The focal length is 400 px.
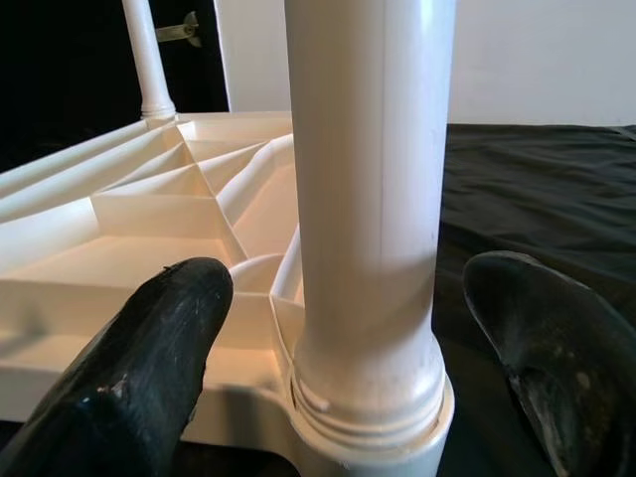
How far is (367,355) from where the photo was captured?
0.092 m

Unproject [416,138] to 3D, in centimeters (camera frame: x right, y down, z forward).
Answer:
(1.9, -1.8, 7.6)

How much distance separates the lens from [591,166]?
1.412ft

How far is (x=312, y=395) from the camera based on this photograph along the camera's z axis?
4.01 inches

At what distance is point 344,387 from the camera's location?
0.096 metres

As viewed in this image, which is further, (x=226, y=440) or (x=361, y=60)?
(x=226, y=440)

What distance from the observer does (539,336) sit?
0.071m

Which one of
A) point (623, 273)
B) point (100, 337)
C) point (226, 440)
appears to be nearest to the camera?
point (100, 337)

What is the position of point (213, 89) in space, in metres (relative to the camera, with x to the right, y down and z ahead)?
(-0.190, -0.261, 0.724)

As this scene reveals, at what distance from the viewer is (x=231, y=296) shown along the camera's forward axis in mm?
97

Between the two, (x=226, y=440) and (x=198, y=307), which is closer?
(x=198, y=307)

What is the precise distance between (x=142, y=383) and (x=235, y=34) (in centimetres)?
69.9

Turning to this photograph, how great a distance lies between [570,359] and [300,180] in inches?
2.33

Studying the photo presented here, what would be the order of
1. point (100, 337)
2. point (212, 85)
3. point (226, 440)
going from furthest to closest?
point (212, 85), point (226, 440), point (100, 337)

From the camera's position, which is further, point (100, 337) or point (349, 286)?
point (349, 286)

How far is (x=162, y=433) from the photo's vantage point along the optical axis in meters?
0.065

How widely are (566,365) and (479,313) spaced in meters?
0.028

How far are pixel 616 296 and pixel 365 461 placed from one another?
20.2 centimetres

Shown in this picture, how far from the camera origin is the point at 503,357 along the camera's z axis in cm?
8.4

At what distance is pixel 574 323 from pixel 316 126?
5.6 centimetres

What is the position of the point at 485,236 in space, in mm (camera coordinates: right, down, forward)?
(125, 2, 299)

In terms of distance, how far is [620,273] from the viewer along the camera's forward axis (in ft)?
0.804

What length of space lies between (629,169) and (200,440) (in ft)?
1.607
